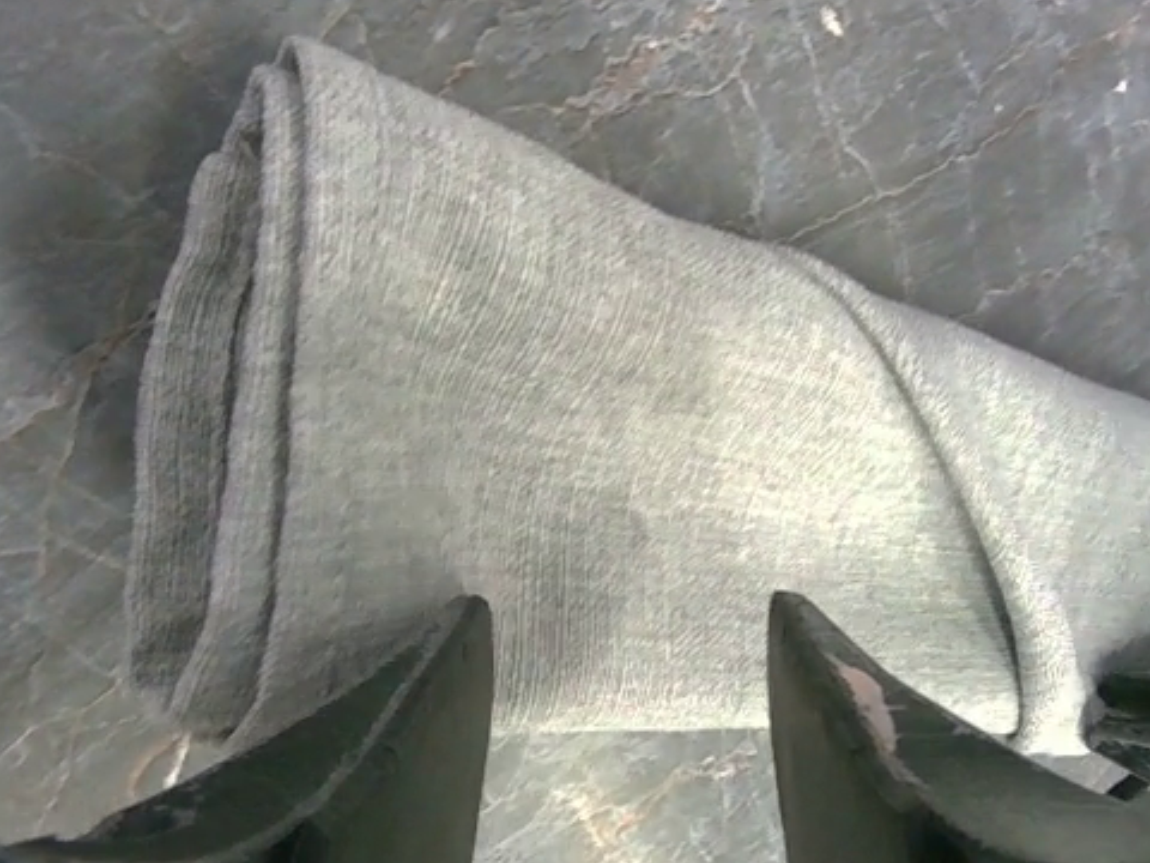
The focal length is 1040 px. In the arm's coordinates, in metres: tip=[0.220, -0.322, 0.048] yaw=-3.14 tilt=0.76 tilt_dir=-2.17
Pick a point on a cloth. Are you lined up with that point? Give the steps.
Cloth: pixel (542, 401)
Going straight down, the gripper lands at: (580, 585)
Offset right in the picture ≈ -0.006 m
Offset up in the picture ≈ 0.030 m
Picture right, in the arm's axes = (cos(yaw), sin(yaw)) = (cos(-3.14), sin(-3.14)) = (-1.000, -0.002)
Picture up, in the arm's axes = (-sin(yaw), cos(yaw)) = (0.002, -1.000)
Move = offset right × picture right + offset up × picture up = -0.006 × (-1.000, -0.002) + 0.030 × (0.002, -1.000) = (0.006, -0.030) m
Target = tip + move = (0.220, -0.322) + (0.006, -0.030) = (0.226, -0.352) m
Length of the move = √(0.006² + (-0.030)²) = 0.031 m
Lined up (within 0.02 m)? 0.031 ≥ 0.02, so no
